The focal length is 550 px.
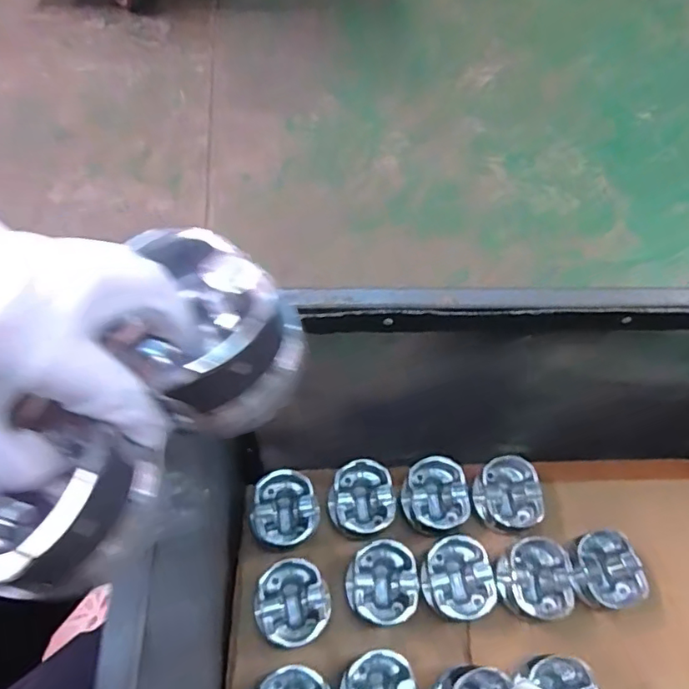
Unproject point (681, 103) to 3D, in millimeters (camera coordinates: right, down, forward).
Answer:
(1001, -716, 1626)

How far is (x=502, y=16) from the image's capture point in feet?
5.65

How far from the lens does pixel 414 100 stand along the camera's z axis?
157.3cm

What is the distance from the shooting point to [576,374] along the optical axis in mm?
565

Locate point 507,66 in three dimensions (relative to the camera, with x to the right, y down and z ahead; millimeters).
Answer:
(494, -843, 1662)

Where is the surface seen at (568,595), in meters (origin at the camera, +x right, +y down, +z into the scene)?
(0.250, 0.280, 0.613)

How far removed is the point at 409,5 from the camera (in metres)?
1.71

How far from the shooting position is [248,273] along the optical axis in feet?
0.77

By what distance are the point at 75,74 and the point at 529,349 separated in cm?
152.2

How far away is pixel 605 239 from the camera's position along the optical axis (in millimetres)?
1383

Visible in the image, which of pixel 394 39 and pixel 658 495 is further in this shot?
pixel 394 39

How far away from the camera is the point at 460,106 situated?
5.236ft

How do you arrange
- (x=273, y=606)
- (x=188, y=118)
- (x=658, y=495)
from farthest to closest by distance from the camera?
(x=188, y=118) > (x=658, y=495) > (x=273, y=606)

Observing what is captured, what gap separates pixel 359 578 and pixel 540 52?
1691mm

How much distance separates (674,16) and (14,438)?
228.6cm

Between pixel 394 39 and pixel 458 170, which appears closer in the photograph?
pixel 458 170

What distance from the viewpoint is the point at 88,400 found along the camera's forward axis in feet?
0.64

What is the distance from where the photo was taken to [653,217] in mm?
1413

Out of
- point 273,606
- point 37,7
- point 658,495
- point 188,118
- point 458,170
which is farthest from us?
point 37,7

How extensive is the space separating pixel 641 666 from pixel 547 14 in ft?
6.01

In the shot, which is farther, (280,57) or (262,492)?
(280,57)

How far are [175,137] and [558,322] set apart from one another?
1.27 m

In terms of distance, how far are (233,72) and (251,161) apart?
1.237ft
